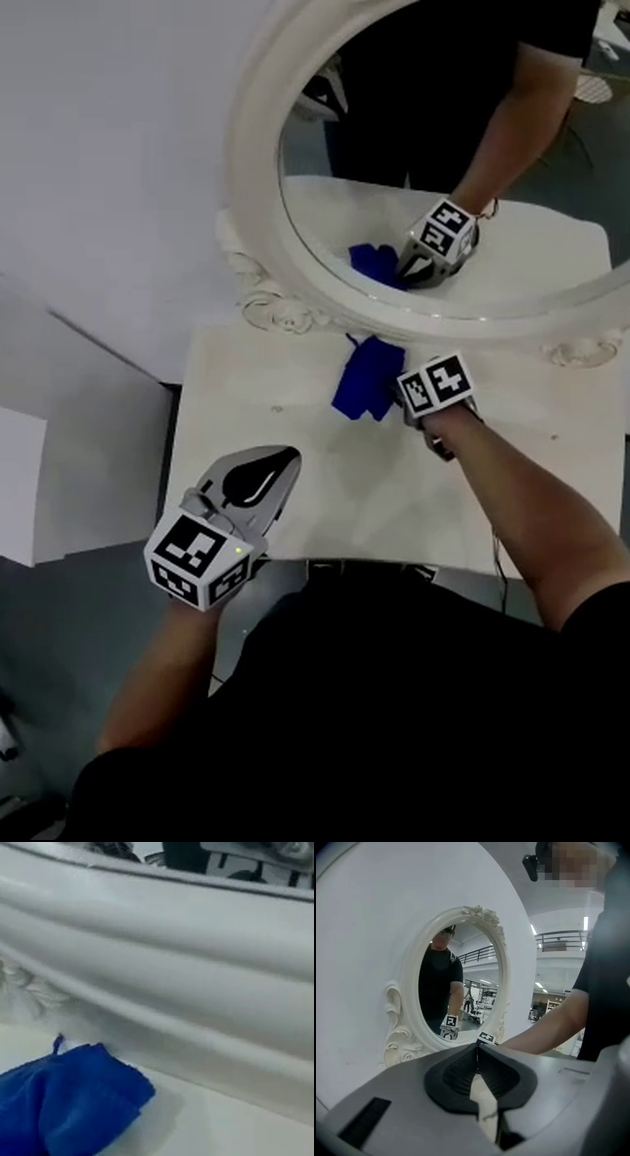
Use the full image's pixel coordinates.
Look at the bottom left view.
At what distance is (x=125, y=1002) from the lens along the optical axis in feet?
0.31

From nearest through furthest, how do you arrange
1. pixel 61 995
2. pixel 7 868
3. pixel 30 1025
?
pixel 7 868, pixel 61 995, pixel 30 1025

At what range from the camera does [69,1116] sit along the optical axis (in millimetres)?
85

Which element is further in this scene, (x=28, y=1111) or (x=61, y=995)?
(x=61, y=995)

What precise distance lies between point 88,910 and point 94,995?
0.04 meters

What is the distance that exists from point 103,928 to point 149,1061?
96 mm

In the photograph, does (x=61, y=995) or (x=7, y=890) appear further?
(x=61, y=995)

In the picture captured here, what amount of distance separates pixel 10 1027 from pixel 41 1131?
0.594ft

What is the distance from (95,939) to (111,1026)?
7.3 centimetres

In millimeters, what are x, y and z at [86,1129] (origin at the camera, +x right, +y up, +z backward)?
(-29, -61, -84)

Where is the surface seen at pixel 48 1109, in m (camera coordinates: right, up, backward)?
(-0.049, -0.053, -0.083)

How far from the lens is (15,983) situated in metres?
0.15

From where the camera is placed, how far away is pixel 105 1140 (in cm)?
8.7

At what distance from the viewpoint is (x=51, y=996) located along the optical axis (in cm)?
14.2

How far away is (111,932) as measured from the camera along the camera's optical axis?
0.08 meters

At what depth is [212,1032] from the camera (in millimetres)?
88

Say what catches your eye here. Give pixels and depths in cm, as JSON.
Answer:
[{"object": "cloth", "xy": [33, 1110], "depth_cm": 8.0}]

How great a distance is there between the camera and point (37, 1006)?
0.16m
